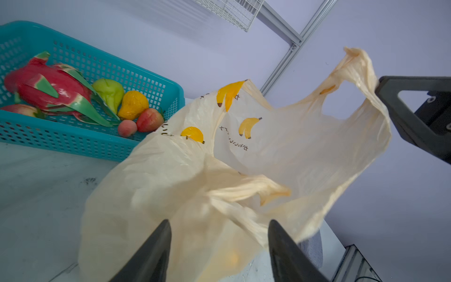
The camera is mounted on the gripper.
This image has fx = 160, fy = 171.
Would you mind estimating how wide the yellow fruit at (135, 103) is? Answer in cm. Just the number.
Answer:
8.1
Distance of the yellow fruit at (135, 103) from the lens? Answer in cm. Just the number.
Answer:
41.5
